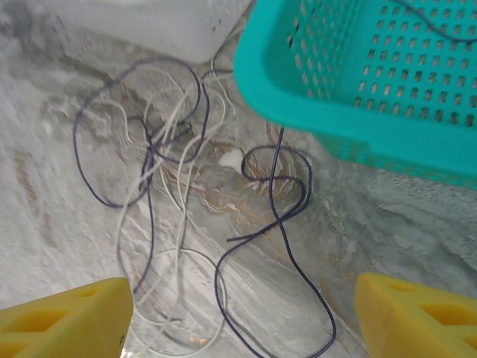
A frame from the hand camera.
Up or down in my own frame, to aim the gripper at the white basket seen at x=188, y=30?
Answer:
Move up.
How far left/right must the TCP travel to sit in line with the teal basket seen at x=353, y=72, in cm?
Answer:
About 8.7 cm to the right.
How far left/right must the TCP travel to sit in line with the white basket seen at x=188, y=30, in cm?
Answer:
About 3.7 cm to the left.
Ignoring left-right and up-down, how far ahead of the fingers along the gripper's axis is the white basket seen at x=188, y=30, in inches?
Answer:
6.5 in from the fingertips.
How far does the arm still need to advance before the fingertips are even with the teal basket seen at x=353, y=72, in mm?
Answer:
165 mm from the fingertips.
